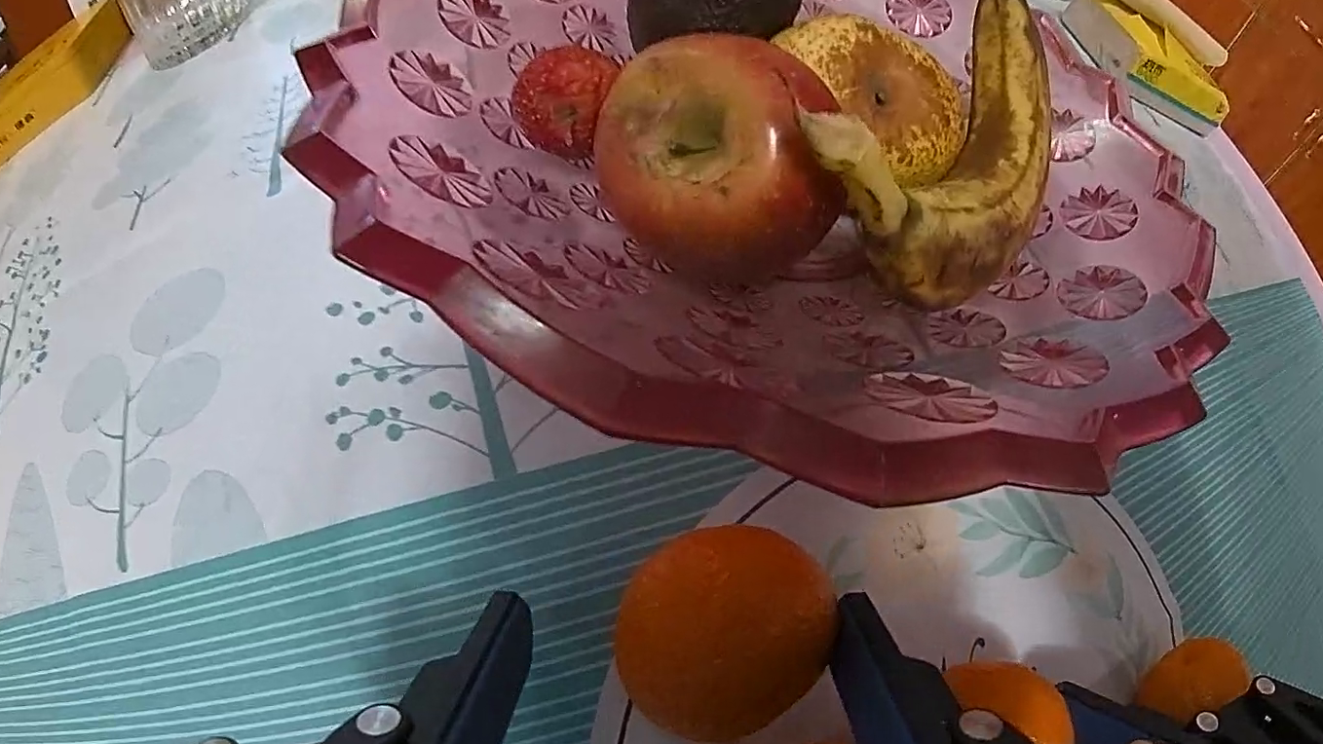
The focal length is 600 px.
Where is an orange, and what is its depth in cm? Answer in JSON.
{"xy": [726, 621], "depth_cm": 9.8}
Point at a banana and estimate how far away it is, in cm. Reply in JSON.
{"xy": [937, 243], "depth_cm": 12.4}
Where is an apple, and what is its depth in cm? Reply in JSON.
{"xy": [710, 173], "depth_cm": 11.9}
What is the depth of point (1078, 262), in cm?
14.8
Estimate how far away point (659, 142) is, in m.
0.120
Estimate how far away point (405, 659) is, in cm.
12.5
